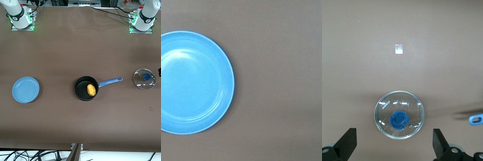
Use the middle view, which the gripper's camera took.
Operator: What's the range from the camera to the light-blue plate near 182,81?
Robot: Close to 53.5 centimetres.
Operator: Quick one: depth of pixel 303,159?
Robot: Approximately 57.9 centimetres.
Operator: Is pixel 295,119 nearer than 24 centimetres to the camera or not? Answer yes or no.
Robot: No.
